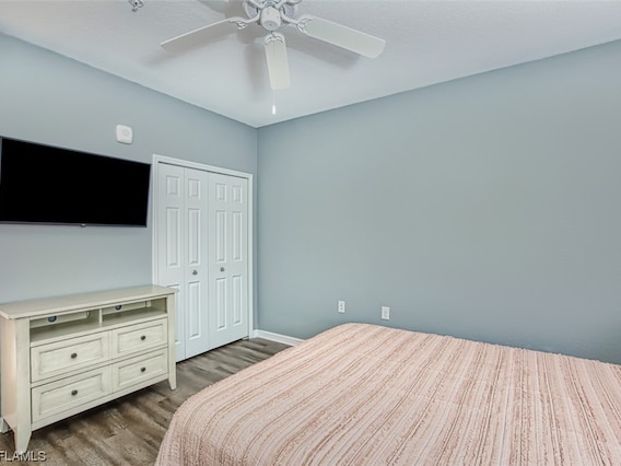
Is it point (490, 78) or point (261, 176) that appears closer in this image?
point (490, 78)

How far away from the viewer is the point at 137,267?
9.92 ft

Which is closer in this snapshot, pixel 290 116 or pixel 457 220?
pixel 457 220

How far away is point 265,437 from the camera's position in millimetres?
1154

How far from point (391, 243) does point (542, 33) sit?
6.15 ft

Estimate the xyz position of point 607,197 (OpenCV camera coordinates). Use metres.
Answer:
(2.03, -0.24, 2.24)

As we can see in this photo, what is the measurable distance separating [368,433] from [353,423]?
0.24 feet

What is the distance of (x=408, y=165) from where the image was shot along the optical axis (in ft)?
10.1

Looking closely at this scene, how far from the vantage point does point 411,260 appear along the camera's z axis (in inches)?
120

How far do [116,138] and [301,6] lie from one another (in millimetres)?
1866

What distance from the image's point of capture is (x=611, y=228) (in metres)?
2.22

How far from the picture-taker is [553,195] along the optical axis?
7.92 feet

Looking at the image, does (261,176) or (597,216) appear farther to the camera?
(261,176)

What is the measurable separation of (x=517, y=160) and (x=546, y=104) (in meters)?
0.43

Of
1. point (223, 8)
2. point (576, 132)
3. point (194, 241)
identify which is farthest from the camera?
point (194, 241)

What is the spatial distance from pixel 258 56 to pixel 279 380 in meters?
2.21

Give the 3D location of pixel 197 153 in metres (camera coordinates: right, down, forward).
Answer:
(-1.15, -0.81, 3.51)

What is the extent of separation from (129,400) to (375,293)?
2213 mm

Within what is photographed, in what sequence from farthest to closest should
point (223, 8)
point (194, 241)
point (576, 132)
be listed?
1. point (194, 241)
2. point (576, 132)
3. point (223, 8)

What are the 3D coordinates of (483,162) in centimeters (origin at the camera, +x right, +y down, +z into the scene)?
(140, -57, 269)

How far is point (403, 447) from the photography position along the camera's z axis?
109 centimetres

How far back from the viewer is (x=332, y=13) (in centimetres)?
200

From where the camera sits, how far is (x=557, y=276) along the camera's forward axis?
2409mm
